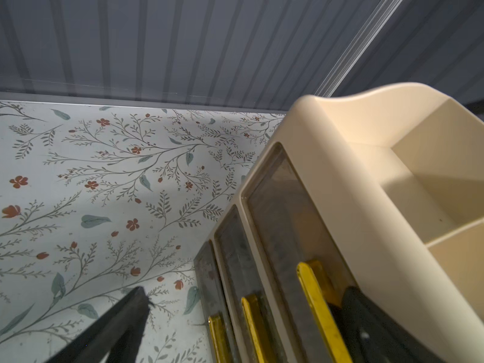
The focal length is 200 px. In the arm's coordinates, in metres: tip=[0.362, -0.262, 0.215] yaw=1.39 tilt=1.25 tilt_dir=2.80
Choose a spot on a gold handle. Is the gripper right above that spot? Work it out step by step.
Gold handle: at (320, 294)
Where the gripper would land: (169, 346)
Offset right in the image: about 0.026 m
Offset up in the image: about -0.002 m
Image right, in the arm's axes = (cos(yaw), sin(yaw)) = (cos(1.39), sin(1.39)) = (0.180, 0.984)
Image up, in the arm's axes = (-sin(yaw), cos(yaw)) = (-0.984, 0.180)
Move = offset right * image right + offset up * image up = 0.026 * (0.180, 0.984) + (-0.002) * (-0.984, 0.180) = (0.007, 0.025) m
Goal = tip + move = (0.362, -0.262) + (0.007, 0.025) = (0.369, -0.237) m
Distance to move = sqrt(0.007^2 + 0.025^2) = 0.026 m
Lined up (within 0.02 m)? 0.026 >= 0.02, so no
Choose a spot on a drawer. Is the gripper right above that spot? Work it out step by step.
Drawer: at (221, 335)
Where the gripper would land: (169, 346)
Offset right in the image: about 0.039 m
Offset up in the image: about 0.004 m
Image right, in the arm's axes = (cos(yaw), sin(yaw)) = (cos(1.39), sin(1.39)) = (0.180, 0.984)
Image up, in the arm's axes = (-sin(yaw), cos(yaw)) = (-0.984, 0.180)
Move = offset right * image right + offset up * image up = 0.039 * (0.180, 0.984) + 0.004 * (-0.984, 0.180) = (0.003, 0.039) m
Goal = tip + move = (0.362, -0.262) + (0.003, 0.039) = (0.365, -0.223) m
Distance to move = sqrt(0.003^2 + 0.039^2) = 0.039 m
Lined up (within 0.02 m)? 0.039 >= 0.02, so no
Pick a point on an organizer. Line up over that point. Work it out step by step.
Organizer: at (382, 199)
Where the gripper would land: (169, 346)
Offset right in the image: about 0.032 m
Offset up in the image: about 0.021 m
Image right, in the arm's axes = (cos(yaw), sin(yaw)) = (cos(1.39), sin(1.39)) = (0.180, 0.984)
Image up, in the arm's axes = (-sin(yaw), cos(yaw)) = (-0.984, 0.180)
Move = offset right * image right + offset up * image up = 0.032 * (0.180, 0.984) + 0.021 * (-0.984, 0.180) = (-0.015, 0.035) m
Goal = tip + move = (0.362, -0.262) + (-0.015, 0.035) = (0.347, -0.227) m
Distance to move = sqrt((-0.015)^2 + 0.035^2) = 0.038 m
Lined up already (within 0.02 m)? 0.038 >= 0.02, so no
